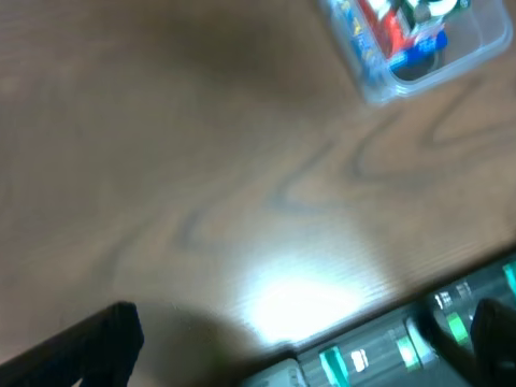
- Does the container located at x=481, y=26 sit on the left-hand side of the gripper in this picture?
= No
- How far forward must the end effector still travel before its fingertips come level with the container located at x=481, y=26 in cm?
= 30.0
